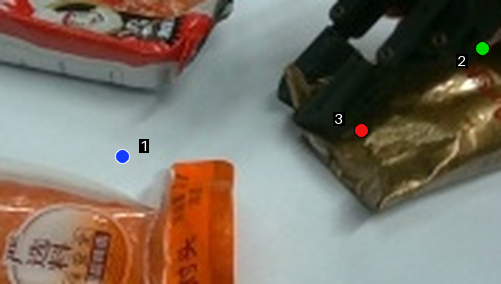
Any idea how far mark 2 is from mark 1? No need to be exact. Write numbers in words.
seventeen centimetres
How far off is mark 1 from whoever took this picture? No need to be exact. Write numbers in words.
twenty-five centimetres
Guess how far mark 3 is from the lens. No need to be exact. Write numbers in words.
twenty-six centimetres
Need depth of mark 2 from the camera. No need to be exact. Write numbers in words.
twenty-eight centimetres
